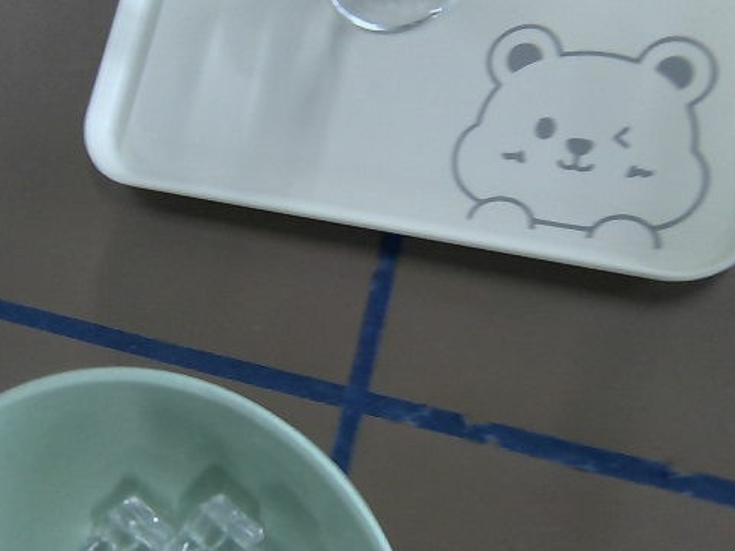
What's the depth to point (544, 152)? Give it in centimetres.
I'd say 30cm.
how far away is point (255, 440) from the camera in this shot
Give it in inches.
About 7in.
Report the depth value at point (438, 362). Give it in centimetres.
30cm from the camera.
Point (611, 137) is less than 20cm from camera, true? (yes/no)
no
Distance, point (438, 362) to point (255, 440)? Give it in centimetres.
That's roughly 13cm.
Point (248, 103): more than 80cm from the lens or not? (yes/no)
no
